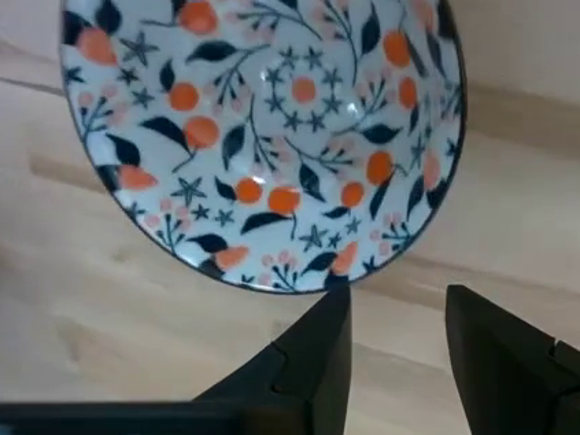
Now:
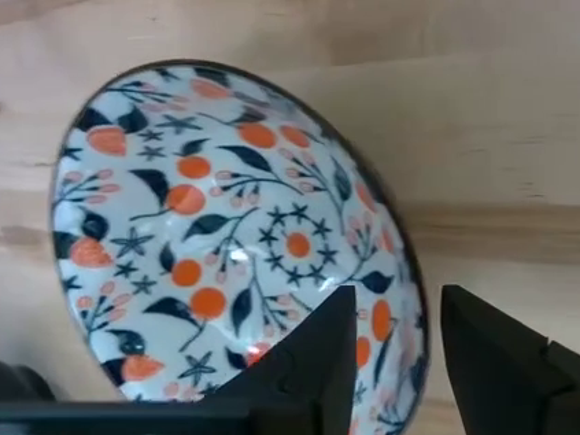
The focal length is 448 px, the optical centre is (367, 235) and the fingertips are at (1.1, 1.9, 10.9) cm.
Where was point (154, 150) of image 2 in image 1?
out of view
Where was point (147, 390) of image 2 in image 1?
[141, 200]
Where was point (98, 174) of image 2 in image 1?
out of view
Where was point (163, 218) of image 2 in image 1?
[173, 32]
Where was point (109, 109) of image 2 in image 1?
out of view
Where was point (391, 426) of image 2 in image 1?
[398, 239]
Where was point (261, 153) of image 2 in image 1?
out of view
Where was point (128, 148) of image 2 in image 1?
out of view
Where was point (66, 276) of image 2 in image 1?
[70, 65]
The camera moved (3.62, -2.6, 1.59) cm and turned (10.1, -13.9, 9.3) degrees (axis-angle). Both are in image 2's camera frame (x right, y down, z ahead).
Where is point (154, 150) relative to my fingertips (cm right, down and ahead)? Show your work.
In image 1: out of view, so can't triangulate
Depth by eye ≈ 13.6 cm
Right of the camera = (x - centre x) * depth / focal length = (154 - 367) * 13.6 / 448 = -6.5 cm
Down from the camera = (y - centre y) * depth / focal length = (150 - 235) * 13.6 / 448 = -2.6 cm
From the fingertips = (right, down, depth) - fingertips = (-6.5, -2.6, 13.6) - (1.1, 1.9, 10.9) = (-7.6, -4.5, 2.7) cm
Would the fingertips close on that exact spot? no
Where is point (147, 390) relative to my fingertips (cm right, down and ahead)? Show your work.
In image 1: (141, 200)
Lens distortion: small
With the camera's turn undone = (141, 200) rotated by (-10.1, 13.9, -9.3) degrees = (267, 305)
Parallax in x = 267 - 147 = 120 px
Pixels from centre = 267 - 367 = -100 px
Depth = (focal length * move right - pixels from centre * move ahead) / parallax = (448 * 3.62 - (-100) * 1.59) / 120 = (1621.76 - (-159)) / 120 = 1780.76 / 120 = 14.8 cm
Right of the camera ≈ -7.4 cm
Down from the camera ≈ 5.2 cm
From the fingertips = (right, down, depth) - fingertips = (-7.4, 5.2, 14.8) - (1.1, 1.9, 10.9) = (-8.5, 3.3, 3.9) cm
Would the fingertips close on that exact spot? no
